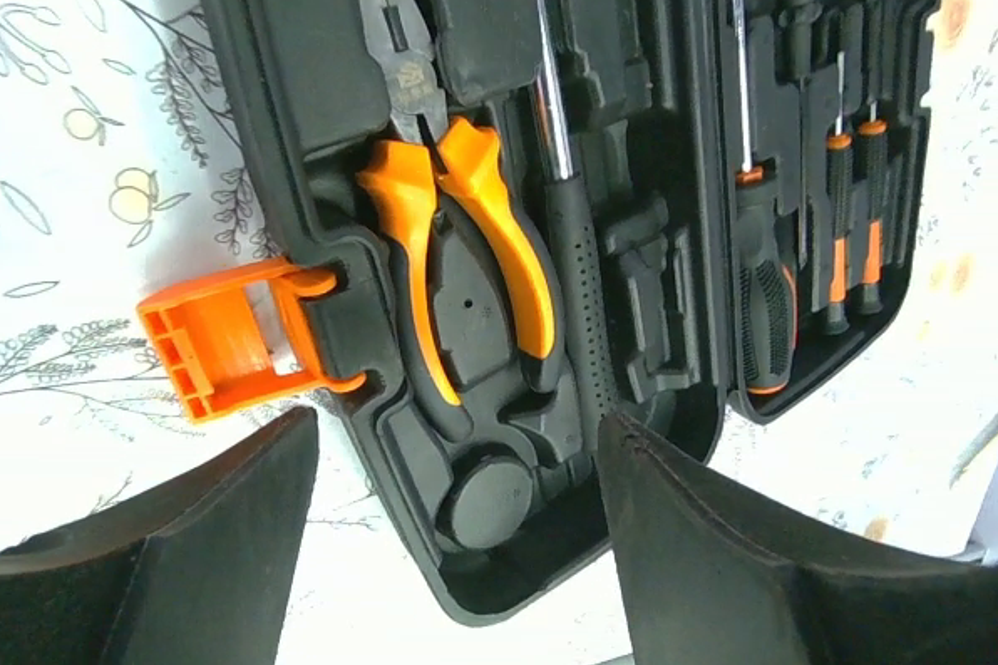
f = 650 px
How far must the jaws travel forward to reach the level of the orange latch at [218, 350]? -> The remaining forward travel before the fingers are even with the orange latch at [218, 350] is 27 mm.
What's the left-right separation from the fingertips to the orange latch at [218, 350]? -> The TCP must translate sideways to align with the orange latch at [218, 350], by 63 mm left.
